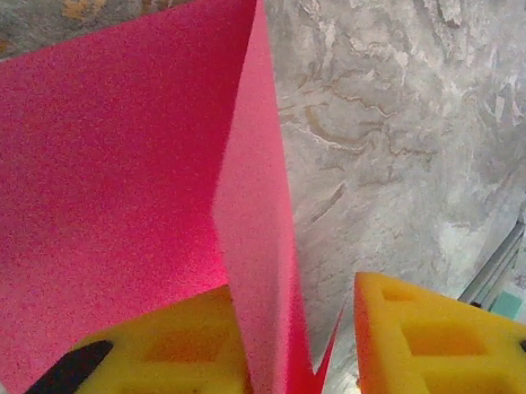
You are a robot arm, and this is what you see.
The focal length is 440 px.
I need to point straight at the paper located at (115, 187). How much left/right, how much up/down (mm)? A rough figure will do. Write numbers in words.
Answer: Forty-six millimetres to the left, then sixteen millimetres up
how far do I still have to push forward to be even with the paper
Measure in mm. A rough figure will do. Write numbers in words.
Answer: Eighteen millimetres
